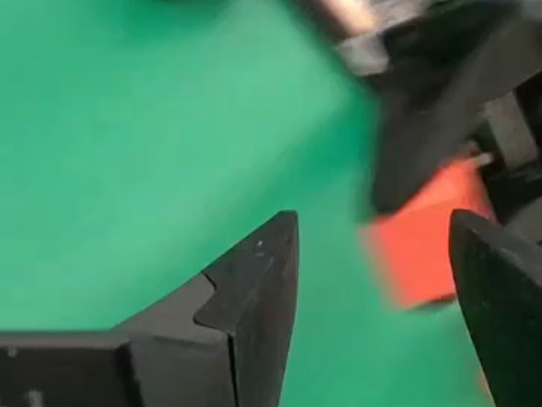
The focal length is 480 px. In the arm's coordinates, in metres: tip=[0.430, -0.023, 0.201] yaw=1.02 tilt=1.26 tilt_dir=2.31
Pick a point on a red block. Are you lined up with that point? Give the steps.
Red block: pixel (425, 235)
Going straight down, the gripper lands: below the picture
Offset right in the picture ≈ 0.027 m
Offset up in the picture ≈ 0.017 m
Picture right, in the arm's axes = (cos(yaw), sin(yaw)) = (cos(1.02), sin(1.02)) = (0.523, 0.852)
Picture up, in the arm's axes = (-sin(yaw), cos(yaw)) = (-0.852, 0.523)
Move = offset right * picture right + offset up * picture up = 0.027 * (0.523, 0.852) + 0.017 * (-0.852, 0.523) = (0.000, 0.032) m
Target = tip + move = (0.430, -0.023) + (0.000, 0.032) = (0.430, 0.009) m
Length of the move = sqrt(0.000^2 + 0.032^2) = 0.032 m
Lined up (within 0.02 m)? 0.032 >= 0.02, so no
